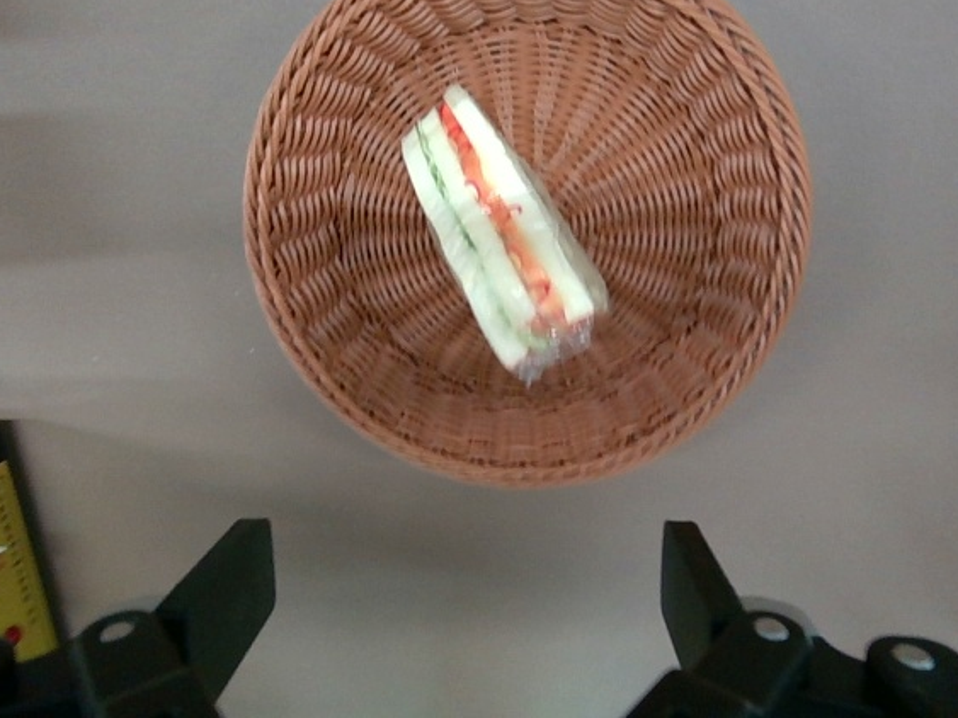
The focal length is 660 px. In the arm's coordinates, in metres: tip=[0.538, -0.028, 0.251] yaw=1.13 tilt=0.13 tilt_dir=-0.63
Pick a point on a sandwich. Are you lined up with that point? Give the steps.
Sandwich: at (496, 233)
Where the gripper would land: (498, 357)
Gap right in the picture ≈ -0.002 m
Gap up in the picture ≈ 0.048 m
Picture right, in the arm's axes = (cos(yaw), sin(yaw)) = (cos(1.13), sin(1.13)) = (0.427, 0.904)
Picture up, in the arm's axes = (-sin(yaw), cos(yaw)) = (-0.904, 0.427)
Move = gap right × picture right + gap up × picture up = -0.002 × (0.427, 0.904) + 0.048 × (-0.904, 0.427) = (-0.044, 0.019) m
Target = tip + move = (0.538, -0.028) + (-0.044, 0.019) = (0.494, -0.009) m
Distance to move = √((-0.044)² + 0.019²) = 0.048 m
Lined up (within 0.02 m)? 0.048 ≥ 0.02, so no
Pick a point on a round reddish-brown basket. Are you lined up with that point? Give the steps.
Round reddish-brown basket: at (334, 106)
Where the gripper would land: (498, 357)
Gap right in the picture ≈ -0.088 m
Gap up in the picture ≈ 0.105 m
Picture right, in the arm's axes = (cos(yaw), sin(yaw)) = (cos(1.13), sin(1.13)) = (0.427, 0.904)
Picture up, in the arm's axes = (-sin(yaw), cos(yaw)) = (-0.904, 0.427)
Move = gap right × picture right + gap up × picture up = -0.088 × (0.427, 0.904) + 0.105 × (-0.904, 0.427) = (-0.132, -0.035) m
Target = tip + move = (0.538, -0.028) + (-0.132, -0.035) = (0.406, -0.063) m
Distance to move = √((-0.132)² + (-0.035)²) = 0.137 m
Lined up (within 0.02 m)? 0.137 ≥ 0.02, so no
